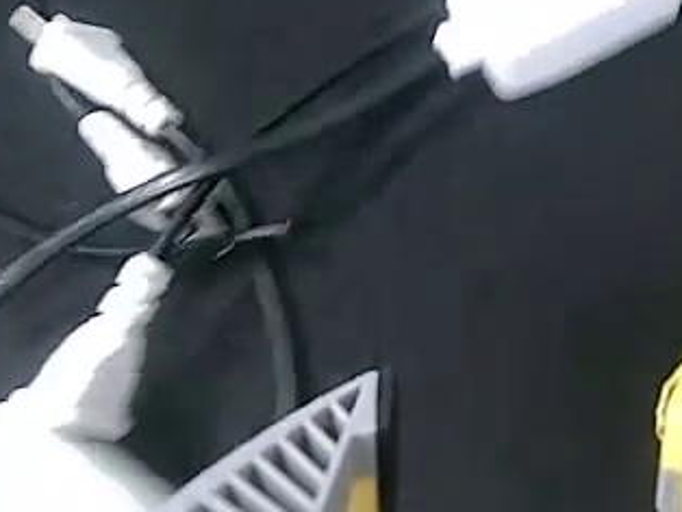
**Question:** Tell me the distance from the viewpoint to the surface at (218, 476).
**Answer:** That's 103mm.

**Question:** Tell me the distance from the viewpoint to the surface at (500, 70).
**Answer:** That's 223mm.

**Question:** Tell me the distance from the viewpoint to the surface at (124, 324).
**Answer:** That's 216mm.

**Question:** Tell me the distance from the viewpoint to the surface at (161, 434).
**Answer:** That's 225mm.

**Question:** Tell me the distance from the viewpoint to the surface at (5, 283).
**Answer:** That's 239mm.

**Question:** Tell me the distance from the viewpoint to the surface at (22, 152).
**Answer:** That's 271mm.

